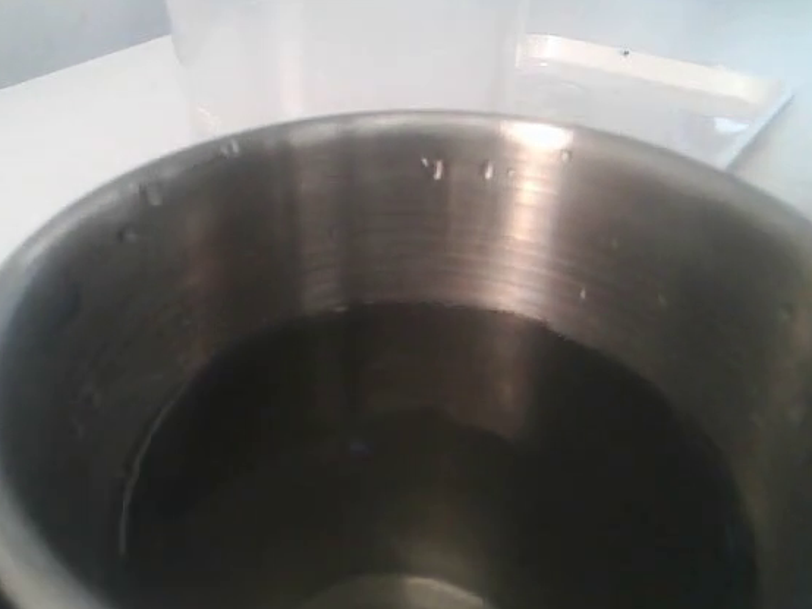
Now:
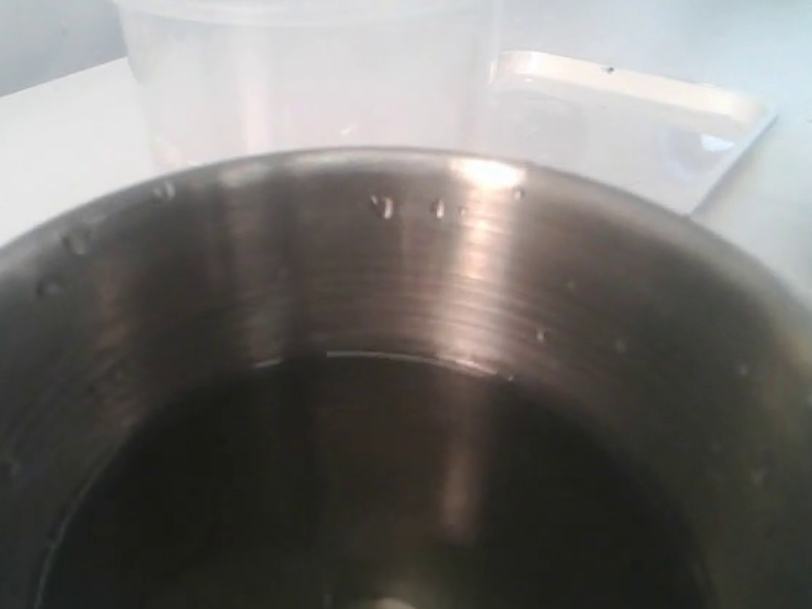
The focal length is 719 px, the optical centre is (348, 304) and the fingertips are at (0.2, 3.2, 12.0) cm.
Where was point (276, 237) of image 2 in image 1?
[336, 195]
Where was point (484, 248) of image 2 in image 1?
[530, 208]
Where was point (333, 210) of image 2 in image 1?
[388, 170]
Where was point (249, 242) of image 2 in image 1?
[312, 199]
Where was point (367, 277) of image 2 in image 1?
[415, 236]
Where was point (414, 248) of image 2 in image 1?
[461, 208]
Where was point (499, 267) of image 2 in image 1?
[544, 227]
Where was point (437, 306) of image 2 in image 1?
[482, 266]
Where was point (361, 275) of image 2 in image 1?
[410, 235]
